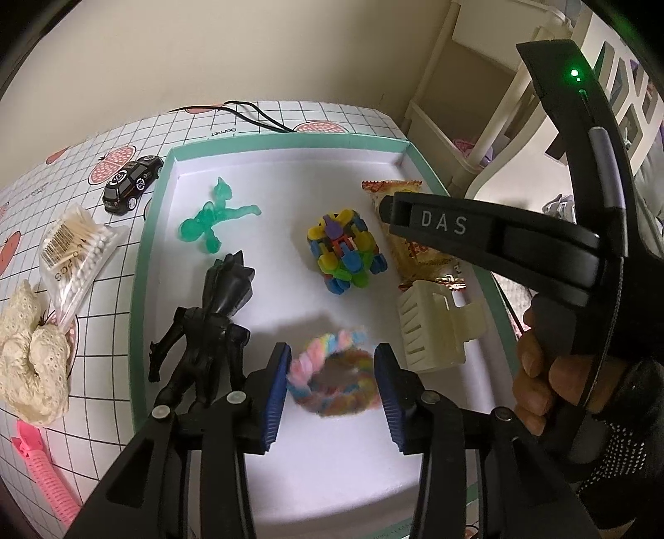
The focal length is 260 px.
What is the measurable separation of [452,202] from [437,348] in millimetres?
77

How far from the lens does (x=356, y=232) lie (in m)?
0.132

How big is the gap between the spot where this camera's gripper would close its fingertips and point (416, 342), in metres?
0.046

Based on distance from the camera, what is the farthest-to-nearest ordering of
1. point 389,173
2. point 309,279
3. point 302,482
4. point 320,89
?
point 320,89, point 389,173, point 309,279, point 302,482

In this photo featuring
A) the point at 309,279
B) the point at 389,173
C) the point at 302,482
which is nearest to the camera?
the point at 302,482

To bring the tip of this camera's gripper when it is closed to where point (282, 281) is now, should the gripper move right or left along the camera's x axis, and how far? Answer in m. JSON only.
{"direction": "left", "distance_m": 0.028}

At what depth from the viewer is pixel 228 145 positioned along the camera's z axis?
0.167 m

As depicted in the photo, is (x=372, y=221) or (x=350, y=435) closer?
(x=350, y=435)

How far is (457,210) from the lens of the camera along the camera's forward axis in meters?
0.081

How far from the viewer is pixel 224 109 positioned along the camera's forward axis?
9.14 inches

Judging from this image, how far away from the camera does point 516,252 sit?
2.51 inches

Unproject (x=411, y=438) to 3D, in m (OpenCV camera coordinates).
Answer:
(0.024, 0.048, 0.064)

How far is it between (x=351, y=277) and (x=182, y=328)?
0.089m

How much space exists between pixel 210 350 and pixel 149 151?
0.225 metres

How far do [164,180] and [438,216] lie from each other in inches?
6.92

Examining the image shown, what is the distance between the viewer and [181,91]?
0.226 metres

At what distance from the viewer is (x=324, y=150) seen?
0.196 m

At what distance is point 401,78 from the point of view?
12.33 inches

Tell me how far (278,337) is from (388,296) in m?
0.072

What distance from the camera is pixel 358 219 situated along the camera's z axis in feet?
0.441

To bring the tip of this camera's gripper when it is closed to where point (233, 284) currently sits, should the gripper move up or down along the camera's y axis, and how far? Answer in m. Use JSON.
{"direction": "up", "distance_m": 0.033}

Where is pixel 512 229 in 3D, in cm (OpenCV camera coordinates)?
(5.7, -1.7, 6.4)

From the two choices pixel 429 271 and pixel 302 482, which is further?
pixel 429 271

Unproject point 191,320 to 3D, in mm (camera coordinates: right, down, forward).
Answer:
(-62, 17, 99)

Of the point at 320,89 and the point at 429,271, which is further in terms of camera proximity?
the point at 320,89

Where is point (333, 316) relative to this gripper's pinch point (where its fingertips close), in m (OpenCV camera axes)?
(0.001, -0.015, 0.012)

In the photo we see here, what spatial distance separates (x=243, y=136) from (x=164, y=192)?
0.075 m
